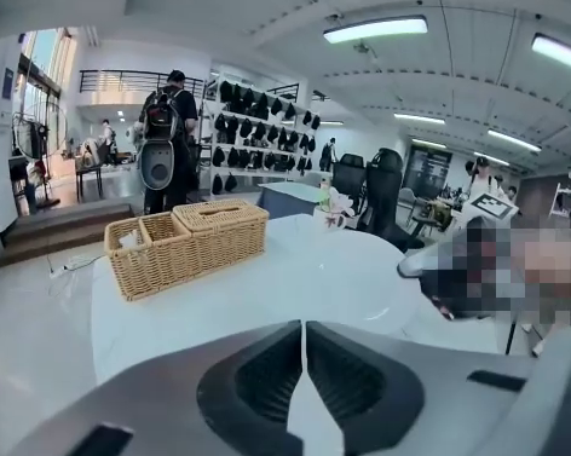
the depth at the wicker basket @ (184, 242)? The wicker basket @ (184, 242) has a depth from the camera of 0.283 meters.
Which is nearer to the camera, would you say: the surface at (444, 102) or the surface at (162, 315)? Of the surface at (444, 102) and the surface at (162, 315), the shallower in depth is the surface at (162, 315).
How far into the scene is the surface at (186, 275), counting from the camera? The z-distance from the camera to the surface at (186, 275) is 0.305 meters.
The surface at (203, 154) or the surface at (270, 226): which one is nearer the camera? Between the surface at (203, 154) and the surface at (270, 226), the one more in the foreground is the surface at (270, 226).
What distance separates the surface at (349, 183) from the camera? From the viewpoint of this photo, the surface at (349, 183) is 2.470 meters away.
